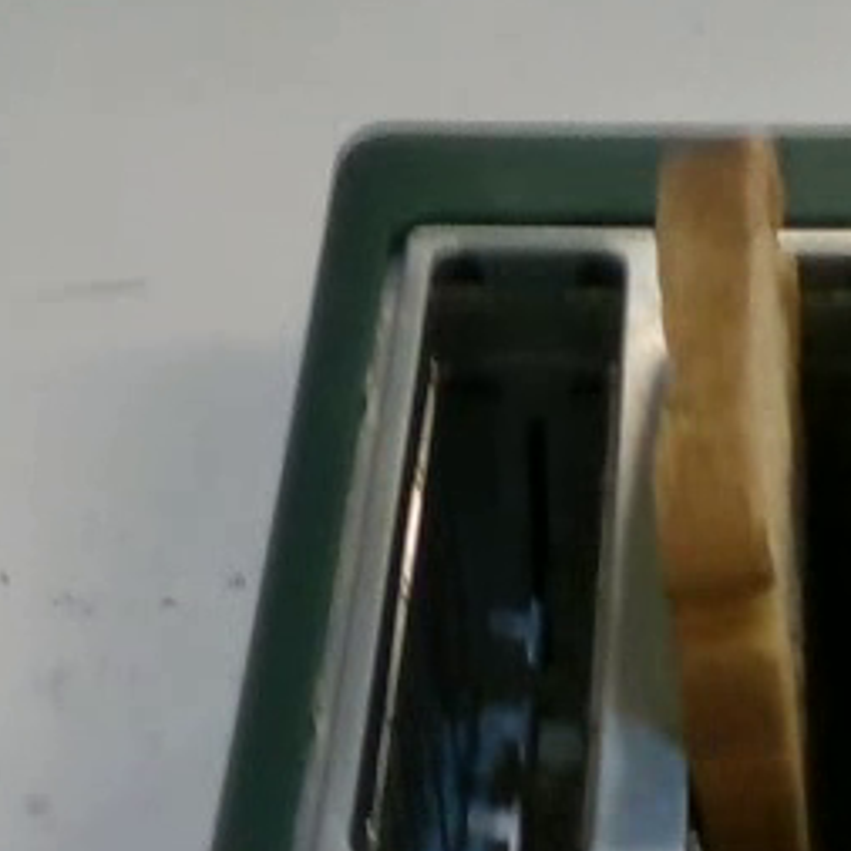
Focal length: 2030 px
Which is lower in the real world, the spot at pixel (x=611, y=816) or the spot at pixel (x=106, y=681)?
The spot at pixel (x=106, y=681).
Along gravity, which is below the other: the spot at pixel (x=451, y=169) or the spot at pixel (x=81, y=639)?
The spot at pixel (x=81, y=639).
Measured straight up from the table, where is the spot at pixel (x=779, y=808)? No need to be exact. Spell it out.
Six inches.
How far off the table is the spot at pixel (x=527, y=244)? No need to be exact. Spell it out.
Six inches.
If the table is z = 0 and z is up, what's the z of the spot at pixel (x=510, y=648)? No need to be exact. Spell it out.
Three inches.
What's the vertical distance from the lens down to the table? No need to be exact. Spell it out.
Sixteen inches.
